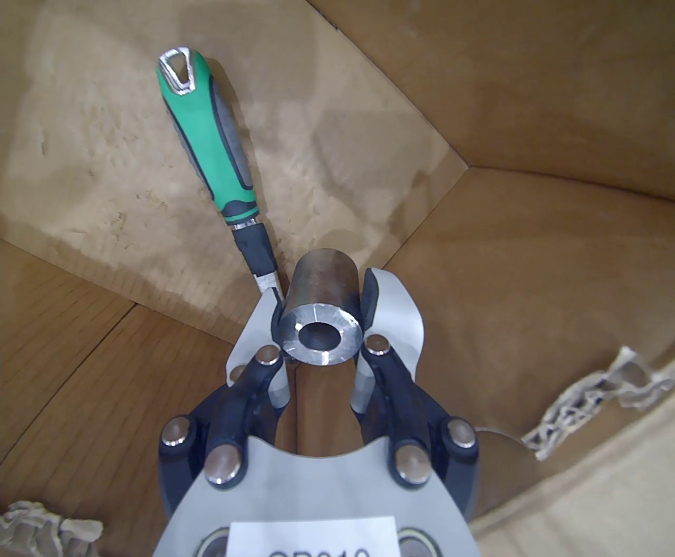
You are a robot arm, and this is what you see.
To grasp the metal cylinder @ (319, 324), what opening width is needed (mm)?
approx. 31 mm

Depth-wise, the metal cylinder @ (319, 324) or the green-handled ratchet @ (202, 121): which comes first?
the metal cylinder

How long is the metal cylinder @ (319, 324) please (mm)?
approx. 55 mm

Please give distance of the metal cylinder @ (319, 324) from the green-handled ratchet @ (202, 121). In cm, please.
approx. 11.9 cm

